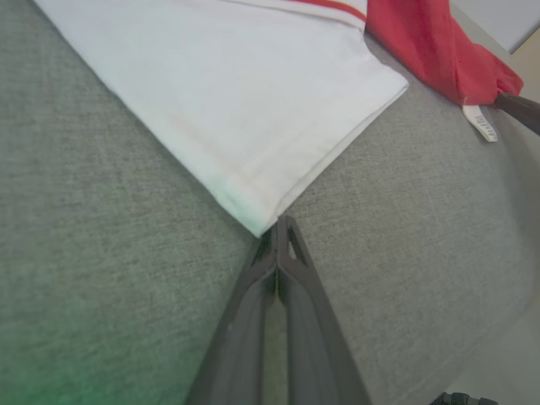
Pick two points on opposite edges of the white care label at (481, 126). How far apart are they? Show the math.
Real size ~ 3.1 cm
Endpoints: (468, 105), (492, 142)
Size in pixels = sqrt((492 - 468)**2 + (142 - 105)**2) = 44 px
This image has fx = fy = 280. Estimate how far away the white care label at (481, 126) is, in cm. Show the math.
Distance = focal length * real size / size in pixels = 280 * 3.1 / 44 = 19.7 cm
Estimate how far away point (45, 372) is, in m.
0.064
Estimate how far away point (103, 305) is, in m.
0.073
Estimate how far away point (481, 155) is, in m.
0.181
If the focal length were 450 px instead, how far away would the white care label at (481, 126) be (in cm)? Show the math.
Distance = focal length * real size / size in pixels = 450 * 3.1 / 44 = 31.7 cm
